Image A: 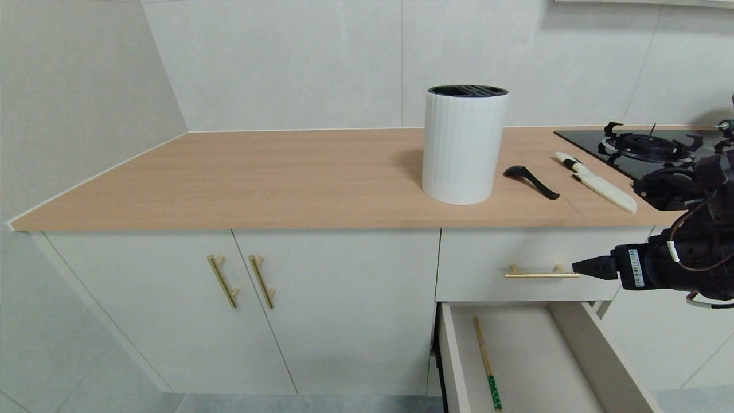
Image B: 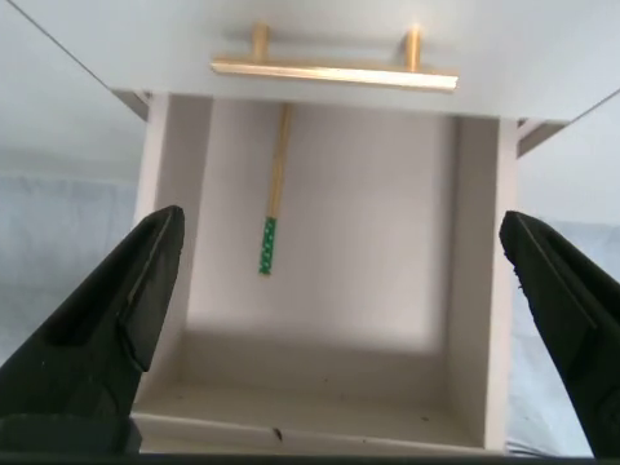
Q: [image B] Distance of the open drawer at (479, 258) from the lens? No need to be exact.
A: 17 inches
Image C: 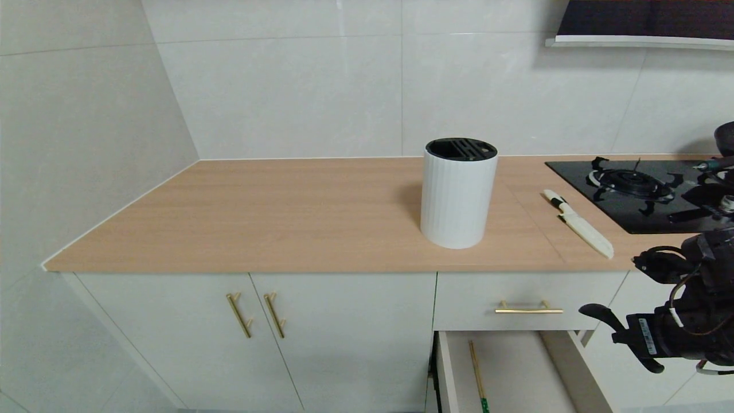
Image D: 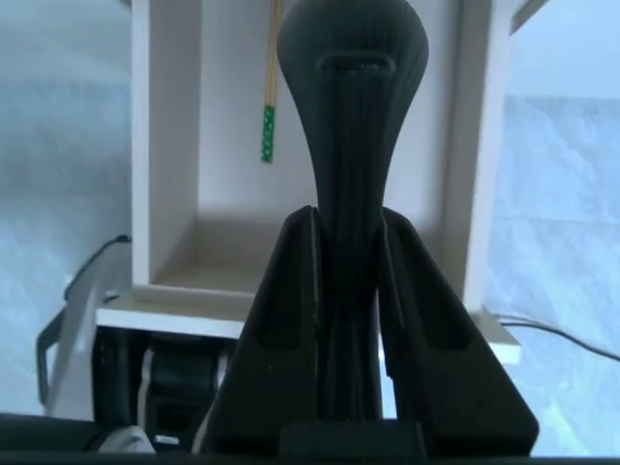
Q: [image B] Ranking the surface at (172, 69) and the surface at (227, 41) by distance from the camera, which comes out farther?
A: the surface at (172, 69)
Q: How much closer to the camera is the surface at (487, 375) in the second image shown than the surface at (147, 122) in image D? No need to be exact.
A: 3 inches
